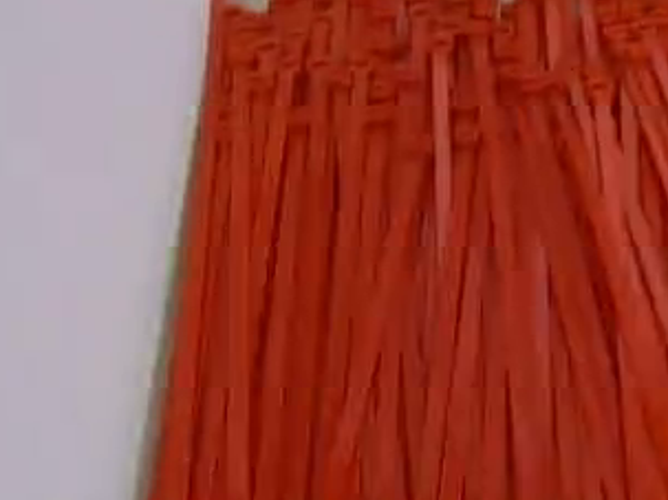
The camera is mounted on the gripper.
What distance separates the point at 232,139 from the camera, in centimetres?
~31.8 cm
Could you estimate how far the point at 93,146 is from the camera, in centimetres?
~33.9 cm
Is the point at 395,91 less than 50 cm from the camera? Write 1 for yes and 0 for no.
1
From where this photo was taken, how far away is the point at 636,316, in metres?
~0.252 m
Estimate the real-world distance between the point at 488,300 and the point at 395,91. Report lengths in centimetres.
~9.7 cm
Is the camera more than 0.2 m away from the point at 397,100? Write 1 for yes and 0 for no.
1
